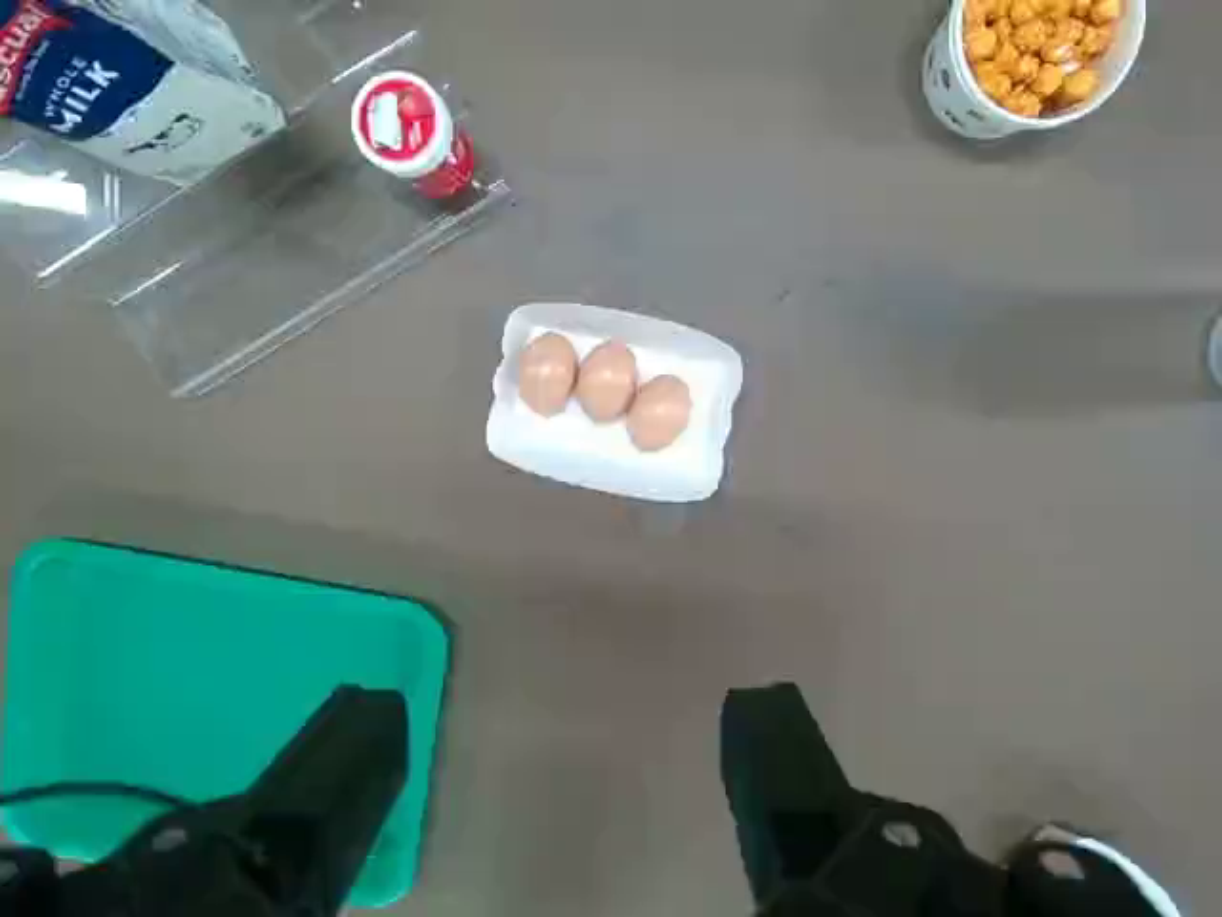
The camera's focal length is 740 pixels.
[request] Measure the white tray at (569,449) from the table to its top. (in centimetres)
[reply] Its top is 2.3 centimetres up.
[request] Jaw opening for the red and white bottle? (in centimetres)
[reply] Maybe 5.1 centimetres.
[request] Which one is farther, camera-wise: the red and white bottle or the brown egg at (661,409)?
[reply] My answer is the brown egg.
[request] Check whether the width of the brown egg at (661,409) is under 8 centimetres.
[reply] yes
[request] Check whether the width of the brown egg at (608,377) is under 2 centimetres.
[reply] no
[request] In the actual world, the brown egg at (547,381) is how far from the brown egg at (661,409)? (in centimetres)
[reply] Somewhere around 8.2 centimetres.
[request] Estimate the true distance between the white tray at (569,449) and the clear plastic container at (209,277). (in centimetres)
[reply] Just about 29.3 centimetres.
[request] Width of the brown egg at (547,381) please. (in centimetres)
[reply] 3.9 centimetres wide.
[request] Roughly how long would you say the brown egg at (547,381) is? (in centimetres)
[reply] About 5.8 centimetres, I think.
